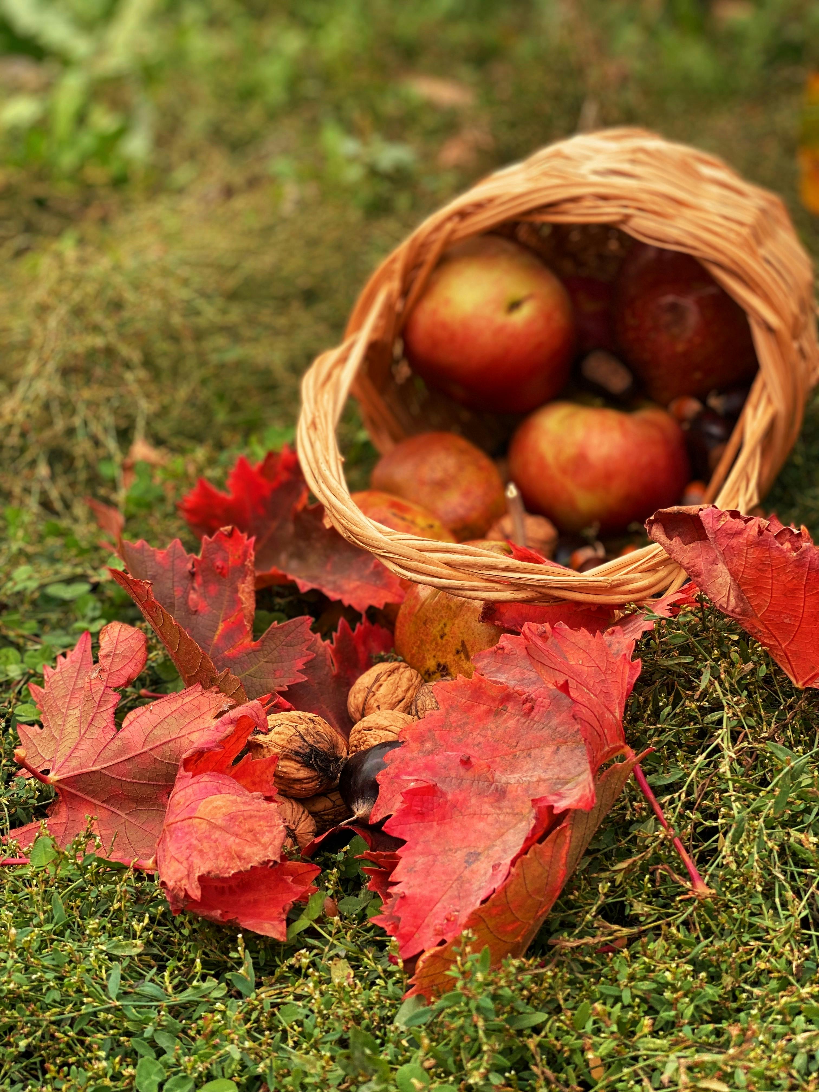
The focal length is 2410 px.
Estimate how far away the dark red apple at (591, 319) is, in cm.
105.7
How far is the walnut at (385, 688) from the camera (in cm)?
89.9
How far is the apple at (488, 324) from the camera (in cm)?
101.1
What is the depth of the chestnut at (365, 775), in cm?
86.3
